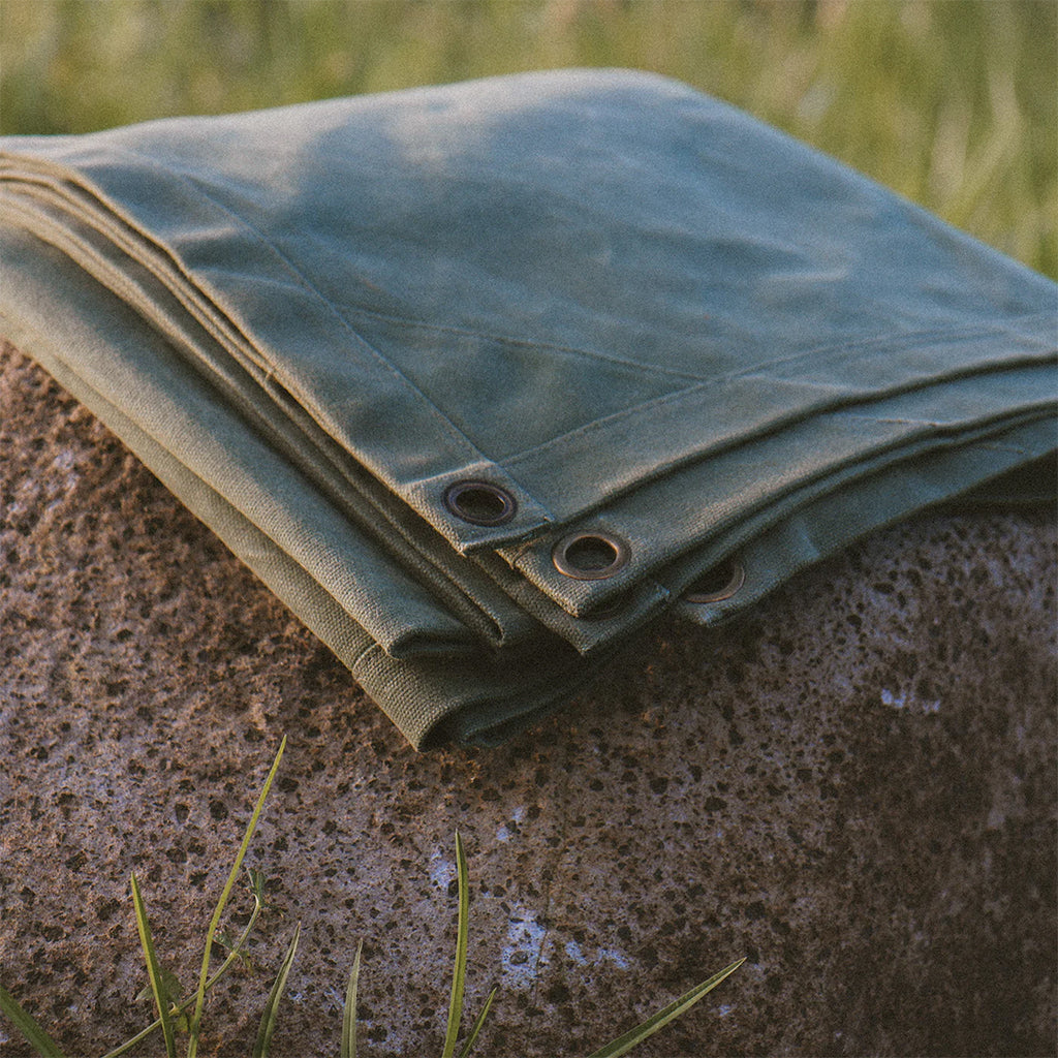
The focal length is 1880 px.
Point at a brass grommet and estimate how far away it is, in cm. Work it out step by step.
Location: (480, 502)
Opposite edges: (444, 495), (517, 511)
Apparent size = sqrt((517 - 444)^2 + (511 - 495)^2) = 75 px
True size ≈ 2.2 cm
Distance from the camera = focal length * true size / apparent size = 1880 * 2.2 / 75 = 55.1 cm
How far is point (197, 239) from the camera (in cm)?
61.8
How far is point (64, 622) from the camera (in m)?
0.605
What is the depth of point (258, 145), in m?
0.703
